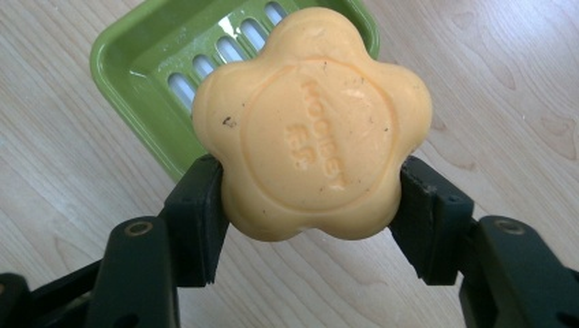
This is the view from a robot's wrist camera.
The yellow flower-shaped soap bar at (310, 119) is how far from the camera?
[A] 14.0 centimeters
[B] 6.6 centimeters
[B] 6.6 centimeters
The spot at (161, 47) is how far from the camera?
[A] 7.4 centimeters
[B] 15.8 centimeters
[B] 15.8 centimeters
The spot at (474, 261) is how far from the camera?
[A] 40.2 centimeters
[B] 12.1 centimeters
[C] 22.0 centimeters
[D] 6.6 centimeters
[D] 6.6 centimeters
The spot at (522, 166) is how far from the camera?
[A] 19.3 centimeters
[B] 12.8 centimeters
[A] 19.3 centimeters
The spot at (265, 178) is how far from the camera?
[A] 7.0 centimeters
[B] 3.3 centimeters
[A] 7.0 centimeters
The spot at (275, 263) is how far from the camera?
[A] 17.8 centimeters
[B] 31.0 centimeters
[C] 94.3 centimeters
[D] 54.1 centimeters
[A] 17.8 centimeters
